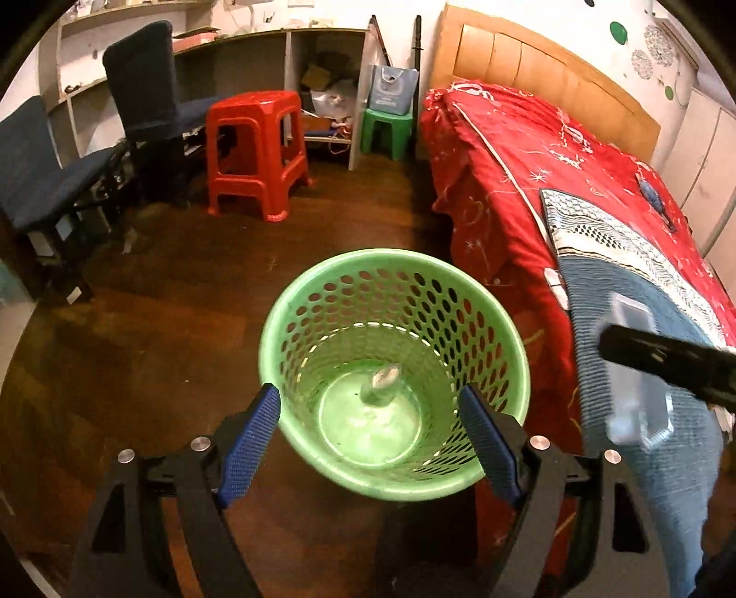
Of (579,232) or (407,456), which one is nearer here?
(579,232)

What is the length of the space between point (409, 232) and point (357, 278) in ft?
2.558

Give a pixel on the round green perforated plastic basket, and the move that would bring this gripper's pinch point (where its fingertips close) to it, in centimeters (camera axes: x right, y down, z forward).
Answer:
(393, 373), offset (4.5, 6.5, 33.3)

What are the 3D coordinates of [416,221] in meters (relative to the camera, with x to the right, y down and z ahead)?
(0.203, -0.374, 1.108)

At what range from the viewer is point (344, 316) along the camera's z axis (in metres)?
0.386

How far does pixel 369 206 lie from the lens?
112.9cm

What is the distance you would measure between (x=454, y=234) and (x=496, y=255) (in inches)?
11.06

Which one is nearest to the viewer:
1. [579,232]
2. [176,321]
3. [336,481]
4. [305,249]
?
[336,481]

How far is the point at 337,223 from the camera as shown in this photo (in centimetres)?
103.0

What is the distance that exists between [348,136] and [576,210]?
1198mm

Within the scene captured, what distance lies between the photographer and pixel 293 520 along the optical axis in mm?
458

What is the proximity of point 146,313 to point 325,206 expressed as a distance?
2.576 ft

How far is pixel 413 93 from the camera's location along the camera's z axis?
119.6 centimetres

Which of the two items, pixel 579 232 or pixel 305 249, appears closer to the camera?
pixel 579 232

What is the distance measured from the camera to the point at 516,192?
0.390 m

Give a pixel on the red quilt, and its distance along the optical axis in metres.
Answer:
(529, 184), 0.392 metres

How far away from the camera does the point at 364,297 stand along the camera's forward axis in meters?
0.373

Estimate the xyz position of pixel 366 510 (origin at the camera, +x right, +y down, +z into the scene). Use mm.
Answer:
(-2, 411, 490)

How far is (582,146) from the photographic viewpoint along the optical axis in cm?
89.7
